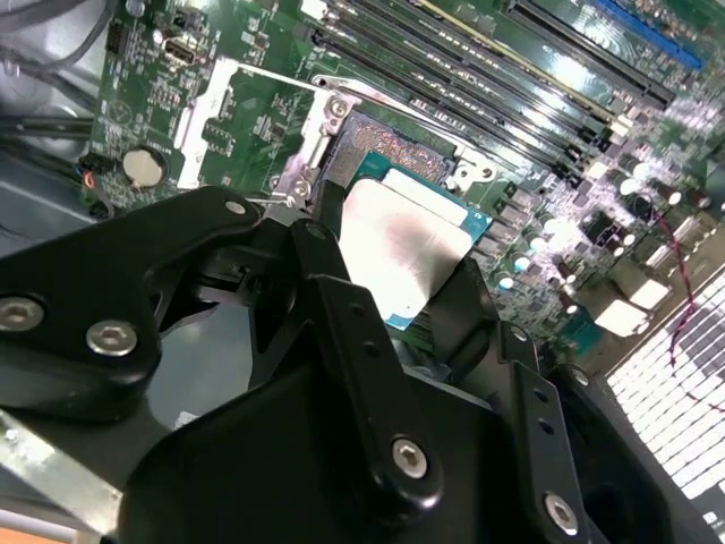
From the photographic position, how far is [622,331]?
24.5cm

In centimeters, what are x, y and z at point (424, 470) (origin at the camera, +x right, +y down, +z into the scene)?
(0.9, 2.8, 6.1)

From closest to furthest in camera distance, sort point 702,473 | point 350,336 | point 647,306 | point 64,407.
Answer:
point 64,407, point 350,336, point 702,473, point 647,306

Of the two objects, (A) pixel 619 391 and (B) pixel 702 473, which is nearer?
(B) pixel 702 473

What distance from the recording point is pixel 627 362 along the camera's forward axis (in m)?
0.247

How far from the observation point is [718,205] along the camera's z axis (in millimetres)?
228

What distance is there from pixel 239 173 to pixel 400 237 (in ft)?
0.422

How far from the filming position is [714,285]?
8.54 inches

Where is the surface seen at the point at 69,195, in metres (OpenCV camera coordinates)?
(-0.166, -0.041, 0.252)

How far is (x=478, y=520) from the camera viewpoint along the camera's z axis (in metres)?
0.066

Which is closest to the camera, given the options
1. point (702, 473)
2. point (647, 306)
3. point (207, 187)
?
point (207, 187)

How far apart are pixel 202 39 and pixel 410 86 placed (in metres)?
0.098

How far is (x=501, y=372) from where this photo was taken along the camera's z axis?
10.1 centimetres

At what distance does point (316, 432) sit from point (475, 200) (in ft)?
0.640

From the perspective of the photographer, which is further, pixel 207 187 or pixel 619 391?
pixel 619 391

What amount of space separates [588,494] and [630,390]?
175mm

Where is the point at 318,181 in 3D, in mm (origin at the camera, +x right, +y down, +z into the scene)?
(-22, -45, 234)

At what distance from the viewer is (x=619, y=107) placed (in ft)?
0.700

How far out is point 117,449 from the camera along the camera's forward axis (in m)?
0.059

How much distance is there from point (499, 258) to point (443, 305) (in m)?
0.123

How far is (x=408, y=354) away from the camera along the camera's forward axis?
289 millimetres

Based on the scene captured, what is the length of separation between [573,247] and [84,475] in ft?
0.836
